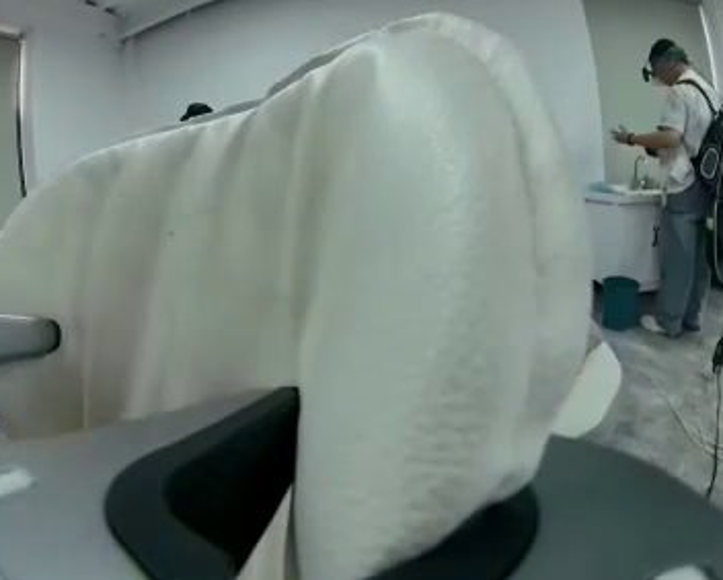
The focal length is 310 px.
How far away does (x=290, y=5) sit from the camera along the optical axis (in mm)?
1790

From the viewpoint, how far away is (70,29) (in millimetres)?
1368

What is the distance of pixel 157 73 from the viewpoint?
6.868 feet

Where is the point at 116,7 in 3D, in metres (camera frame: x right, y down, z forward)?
(-2.208, -2.499, 1.586)

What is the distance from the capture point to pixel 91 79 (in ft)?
5.750

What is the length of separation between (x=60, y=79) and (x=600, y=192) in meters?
4.216

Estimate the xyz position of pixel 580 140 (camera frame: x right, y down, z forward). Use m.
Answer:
(1.621, -1.015, 1.869)

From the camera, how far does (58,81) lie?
1464mm

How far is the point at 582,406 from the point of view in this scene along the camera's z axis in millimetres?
900

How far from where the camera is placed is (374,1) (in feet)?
5.641

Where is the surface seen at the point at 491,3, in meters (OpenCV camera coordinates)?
(1.016, -2.017, 1.614)

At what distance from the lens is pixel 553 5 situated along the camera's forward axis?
1.538m

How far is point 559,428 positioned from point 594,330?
51.2cm

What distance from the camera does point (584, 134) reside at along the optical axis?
184.8cm
